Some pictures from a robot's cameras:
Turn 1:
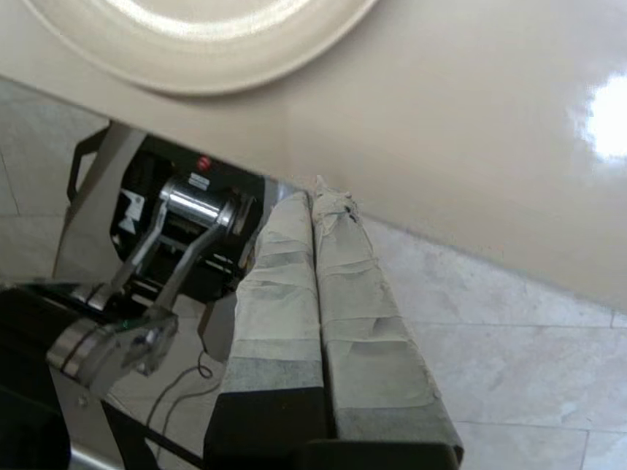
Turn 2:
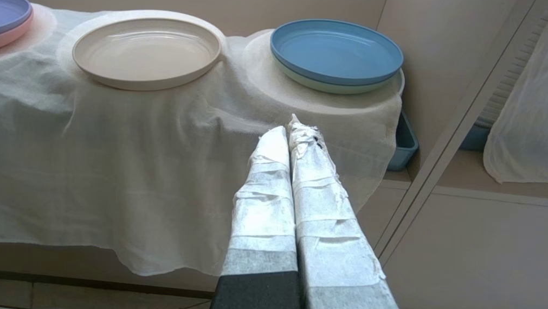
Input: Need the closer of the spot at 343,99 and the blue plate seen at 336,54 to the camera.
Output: The spot at 343,99 is closer to the camera.
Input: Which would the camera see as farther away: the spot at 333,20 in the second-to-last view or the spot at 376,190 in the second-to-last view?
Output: I think the spot at 376,190 in the second-to-last view.
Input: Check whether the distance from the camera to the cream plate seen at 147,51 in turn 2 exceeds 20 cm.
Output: Yes
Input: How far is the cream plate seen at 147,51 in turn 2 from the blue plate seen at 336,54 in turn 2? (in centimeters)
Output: Straight line: 28.0 cm.
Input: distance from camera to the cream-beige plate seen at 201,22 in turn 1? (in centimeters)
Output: Roughly 22.0 cm from the viewpoint.
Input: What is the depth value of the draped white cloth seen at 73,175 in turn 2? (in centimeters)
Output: Its depth is about 45.2 cm.
